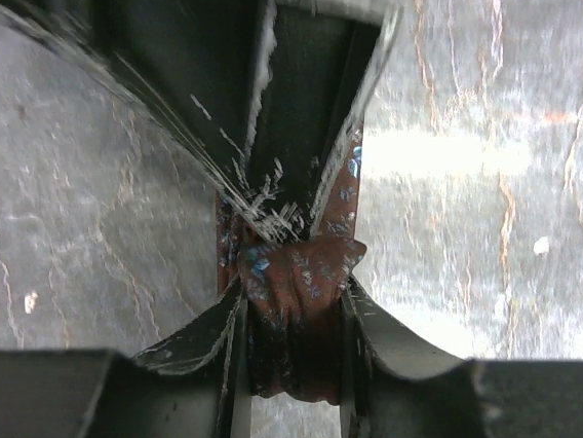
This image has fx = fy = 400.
Measured from the camera, the point at x=157, y=227 is 156 mm away.
Measured from the camera, the point at x=144, y=192 is 156 mm away.
Measured from the camera, the point at x=270, y=422 is 159 mm away.
Measured from the camera, the point at x=350, y=424 is 83 mm away.
Measured from the camera, the point at x=96, y=118 is 155 mm away.
Measured from the camera, the point at x=30, y=169 is 154 mm away.
